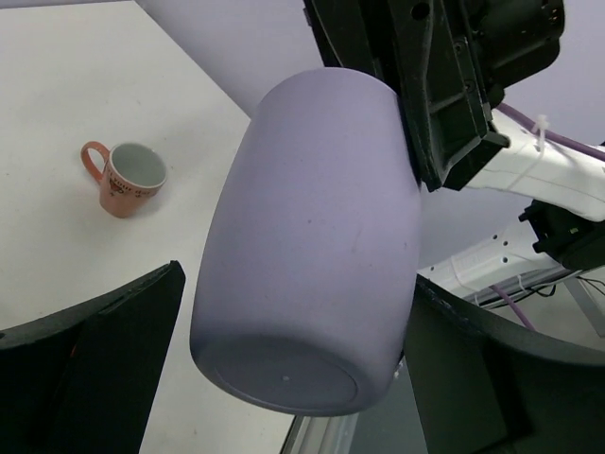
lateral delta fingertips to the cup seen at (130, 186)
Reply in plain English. The lateral offset of the cup seen at (130, 186) from the gripper fingertips is 19.4cm to the left.
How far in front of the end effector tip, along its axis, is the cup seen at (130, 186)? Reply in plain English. Moving straight along its axis, the tool tip reaches the level of the cup seen at (130, 186) after 22.5cm.
